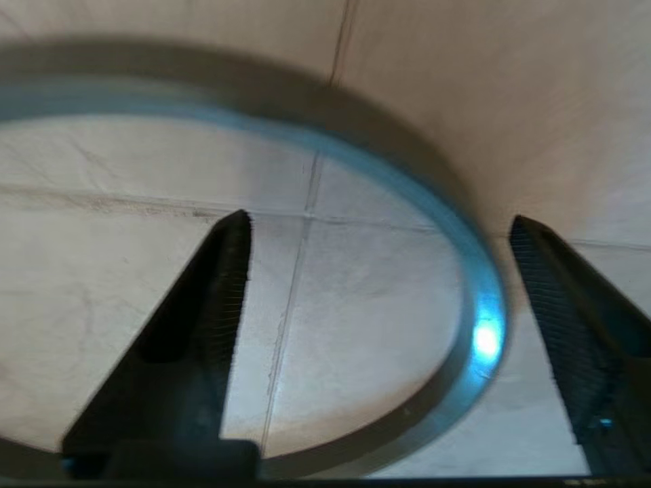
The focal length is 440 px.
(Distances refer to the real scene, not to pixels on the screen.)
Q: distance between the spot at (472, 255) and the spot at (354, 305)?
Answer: They're about 5.0 cm apart.
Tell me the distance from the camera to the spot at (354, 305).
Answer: Around 17.2 cm.
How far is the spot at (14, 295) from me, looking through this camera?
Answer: 15.0 cm.
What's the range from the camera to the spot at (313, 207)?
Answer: Approximately 13.8 cm.
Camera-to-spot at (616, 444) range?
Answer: Close to 7.1 cm.
